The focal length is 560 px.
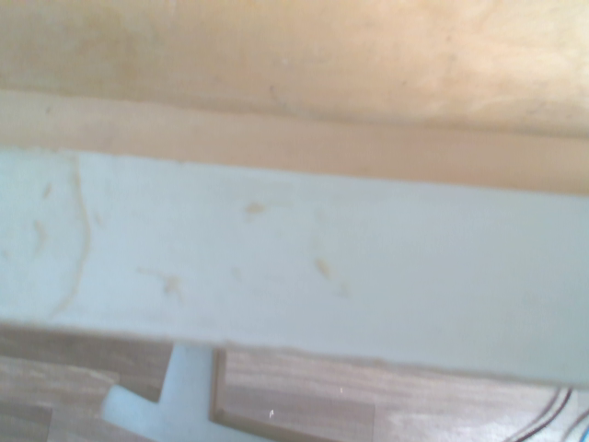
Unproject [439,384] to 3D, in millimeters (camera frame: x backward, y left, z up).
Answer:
(-883, -225, -263)

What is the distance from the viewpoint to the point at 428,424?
874 millimetres

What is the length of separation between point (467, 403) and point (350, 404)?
0.598ft

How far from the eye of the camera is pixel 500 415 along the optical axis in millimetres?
869

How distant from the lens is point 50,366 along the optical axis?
36.23 inches

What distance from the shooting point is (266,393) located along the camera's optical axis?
0.899 m

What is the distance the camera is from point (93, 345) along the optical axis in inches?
36.26

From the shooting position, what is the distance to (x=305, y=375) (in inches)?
35.42

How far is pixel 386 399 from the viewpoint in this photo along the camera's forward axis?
885 millimetres

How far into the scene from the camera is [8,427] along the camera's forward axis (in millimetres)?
908

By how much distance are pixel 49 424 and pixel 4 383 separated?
10.2 cm

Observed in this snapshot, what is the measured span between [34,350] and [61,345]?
0.045m

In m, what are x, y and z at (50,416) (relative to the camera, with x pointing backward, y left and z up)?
(-0.907, 0.396, -0.321)

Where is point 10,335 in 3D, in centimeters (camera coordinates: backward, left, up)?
(-93.4, 47.3, -19.6)

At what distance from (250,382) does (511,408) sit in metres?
0.408

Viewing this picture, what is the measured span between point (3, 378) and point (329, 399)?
0.535m

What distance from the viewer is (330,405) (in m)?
0.889

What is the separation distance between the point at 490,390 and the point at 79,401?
0.653m
